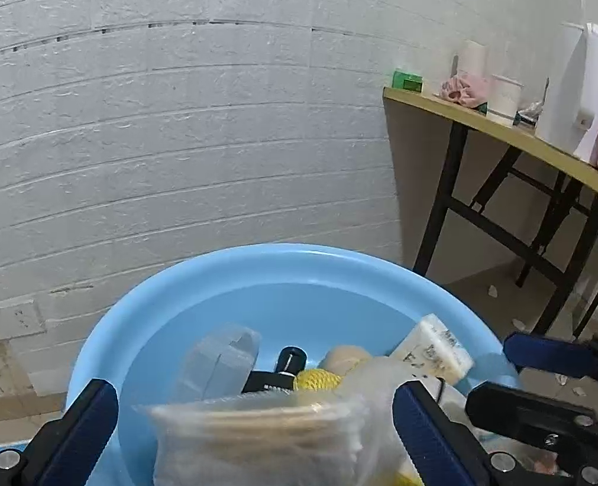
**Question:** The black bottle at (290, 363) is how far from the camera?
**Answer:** I'd estimate 10.6 inches.

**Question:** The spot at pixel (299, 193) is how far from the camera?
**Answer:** I'd estimate 30.7 inches.

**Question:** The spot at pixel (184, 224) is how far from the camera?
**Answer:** I'd estimate 26.9 inches.

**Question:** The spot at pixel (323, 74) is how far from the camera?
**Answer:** I'd estimate 26.3 inches.

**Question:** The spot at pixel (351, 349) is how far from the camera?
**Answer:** I'd estimate 10.3 inches.

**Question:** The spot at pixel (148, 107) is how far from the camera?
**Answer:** I'd estimate 21.4 inches.

